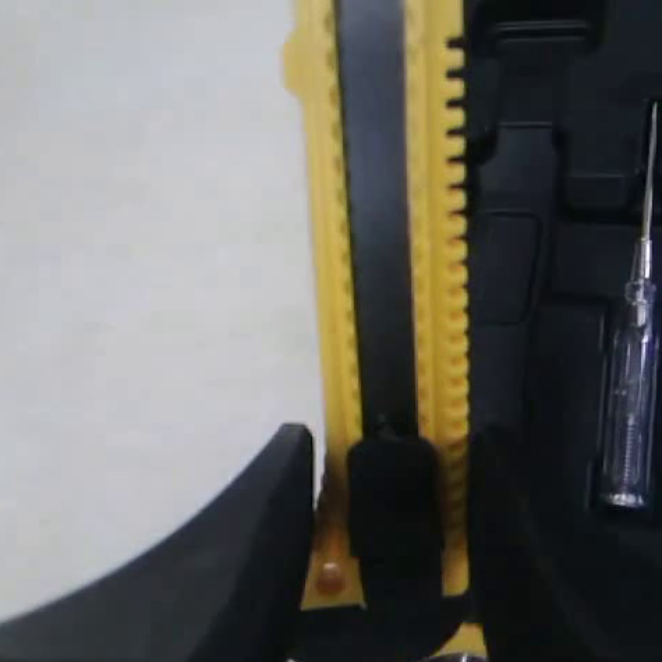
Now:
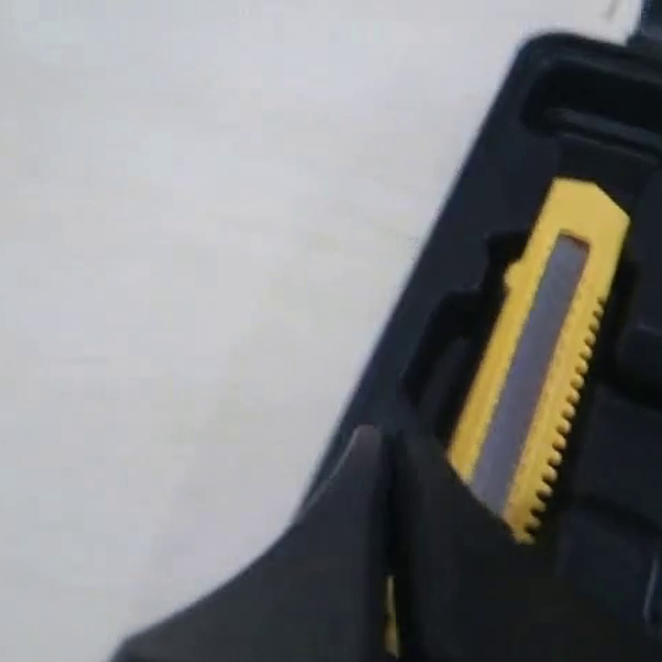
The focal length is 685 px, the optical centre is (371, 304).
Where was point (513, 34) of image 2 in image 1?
out of view
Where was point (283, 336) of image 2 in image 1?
hidden
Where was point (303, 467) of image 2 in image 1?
hidden
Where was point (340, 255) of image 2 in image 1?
hidden
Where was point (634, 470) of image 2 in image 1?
[590, 267]
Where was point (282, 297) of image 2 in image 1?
hidden
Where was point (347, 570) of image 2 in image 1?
on the gripper
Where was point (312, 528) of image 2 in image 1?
on the gripper
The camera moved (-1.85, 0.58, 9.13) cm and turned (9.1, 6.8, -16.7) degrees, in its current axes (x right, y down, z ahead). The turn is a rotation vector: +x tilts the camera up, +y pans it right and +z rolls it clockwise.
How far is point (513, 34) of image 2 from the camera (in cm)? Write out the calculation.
Match in image 1: out of view, so can't triangulate
Depth by eye ≈ 27.5 cm
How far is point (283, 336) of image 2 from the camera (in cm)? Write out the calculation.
Match in image 1: hidden, so can't triangulate
Depth by eye ≈ 21.2 cm
